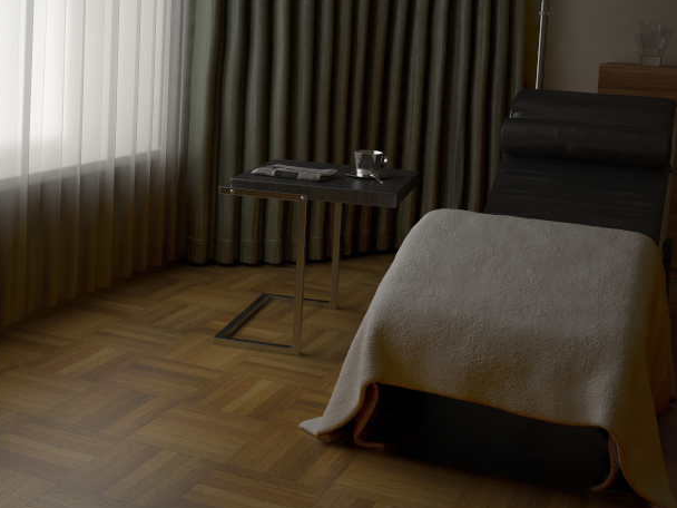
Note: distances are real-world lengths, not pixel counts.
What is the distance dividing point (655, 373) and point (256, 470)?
3.33 feet

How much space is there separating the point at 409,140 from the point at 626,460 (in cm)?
236

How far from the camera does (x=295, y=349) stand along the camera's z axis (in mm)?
3056

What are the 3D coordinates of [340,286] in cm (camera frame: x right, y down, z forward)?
(1, 12, 386)

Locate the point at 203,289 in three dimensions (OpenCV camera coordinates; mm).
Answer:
(-505, 128, 3708)

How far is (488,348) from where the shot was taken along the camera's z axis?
2258mm

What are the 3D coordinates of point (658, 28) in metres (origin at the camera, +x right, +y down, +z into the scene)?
(1.33, -0.93, 4.05)

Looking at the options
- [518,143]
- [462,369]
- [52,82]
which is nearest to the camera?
[462,369]

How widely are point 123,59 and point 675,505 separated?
7.48 feet

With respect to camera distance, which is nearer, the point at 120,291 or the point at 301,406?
the point at 301,406

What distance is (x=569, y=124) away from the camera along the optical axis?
3.44 metres

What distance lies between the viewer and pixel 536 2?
452 centimetres

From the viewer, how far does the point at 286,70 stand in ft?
12.8

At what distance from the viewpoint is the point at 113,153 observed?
3.41 meters

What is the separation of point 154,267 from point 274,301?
0.63 metres

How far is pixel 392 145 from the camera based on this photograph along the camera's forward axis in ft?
14.1

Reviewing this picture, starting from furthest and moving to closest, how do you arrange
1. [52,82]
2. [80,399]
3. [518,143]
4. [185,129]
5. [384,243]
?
[384,243] > [185,129] > [518,143] > [52,82] > [80,399]

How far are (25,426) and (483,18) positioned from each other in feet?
8.90

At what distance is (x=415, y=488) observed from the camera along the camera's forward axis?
227cm

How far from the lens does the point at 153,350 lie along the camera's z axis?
3.02 metres

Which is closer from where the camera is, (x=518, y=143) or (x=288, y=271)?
(x=518, y=143)

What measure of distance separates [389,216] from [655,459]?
2.29m

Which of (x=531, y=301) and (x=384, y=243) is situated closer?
(x=531, y=301)
